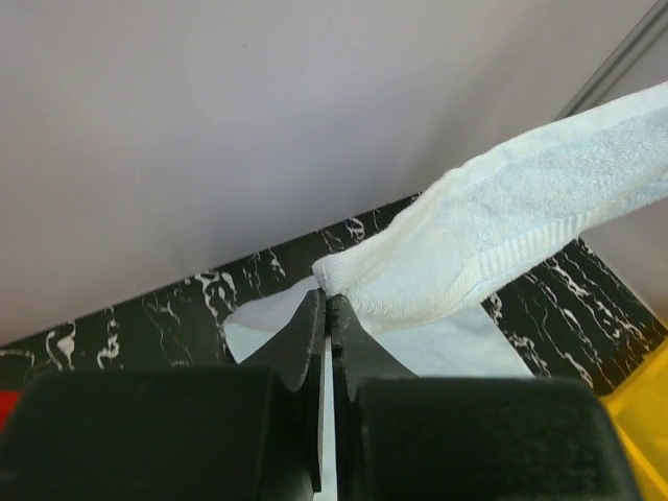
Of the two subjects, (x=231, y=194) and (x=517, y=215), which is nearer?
(x=517, y=215)

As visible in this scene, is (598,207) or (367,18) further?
(367,18)

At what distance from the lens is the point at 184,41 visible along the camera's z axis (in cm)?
24.5

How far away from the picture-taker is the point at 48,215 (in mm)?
299

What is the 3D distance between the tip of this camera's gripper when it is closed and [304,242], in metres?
0.41

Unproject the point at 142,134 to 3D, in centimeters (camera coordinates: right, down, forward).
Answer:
(-13.6, -8.5, 28.4)

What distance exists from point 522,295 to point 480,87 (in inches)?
11.95

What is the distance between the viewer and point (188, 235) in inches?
16.44

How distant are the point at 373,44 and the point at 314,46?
0.06 meters

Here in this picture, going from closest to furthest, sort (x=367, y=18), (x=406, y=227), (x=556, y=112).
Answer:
(x=406, y=227) → (x=367, y=18) → (x=556, y=112)

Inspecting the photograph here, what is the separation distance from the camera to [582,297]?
0.63m

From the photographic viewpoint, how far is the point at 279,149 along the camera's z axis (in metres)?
0.38

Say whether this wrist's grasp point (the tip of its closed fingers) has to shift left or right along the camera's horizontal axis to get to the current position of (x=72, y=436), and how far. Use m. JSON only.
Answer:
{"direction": "left", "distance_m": 0.018}

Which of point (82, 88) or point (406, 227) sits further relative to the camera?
point (82, 88)

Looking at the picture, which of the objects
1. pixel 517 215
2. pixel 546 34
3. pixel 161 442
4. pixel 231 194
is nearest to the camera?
pixel 161 442

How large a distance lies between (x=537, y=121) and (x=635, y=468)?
522mm

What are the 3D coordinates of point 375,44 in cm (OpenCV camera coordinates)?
(3.3, -17.3, 33.4)

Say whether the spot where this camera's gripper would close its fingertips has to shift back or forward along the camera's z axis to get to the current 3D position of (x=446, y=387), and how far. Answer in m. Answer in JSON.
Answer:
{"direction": "back", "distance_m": 0.116}

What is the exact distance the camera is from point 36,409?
32 mm

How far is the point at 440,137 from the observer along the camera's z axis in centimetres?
54.1

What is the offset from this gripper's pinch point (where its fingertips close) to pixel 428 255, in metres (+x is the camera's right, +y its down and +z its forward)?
(0.043, -0.019, 0.029)

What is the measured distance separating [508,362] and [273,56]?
46.0cm

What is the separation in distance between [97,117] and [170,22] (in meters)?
0.08

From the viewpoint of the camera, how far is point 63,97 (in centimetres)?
23.4

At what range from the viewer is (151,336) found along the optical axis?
437 mm

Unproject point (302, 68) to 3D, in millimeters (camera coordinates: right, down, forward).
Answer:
(-26, -144, 314)

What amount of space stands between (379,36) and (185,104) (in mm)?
165
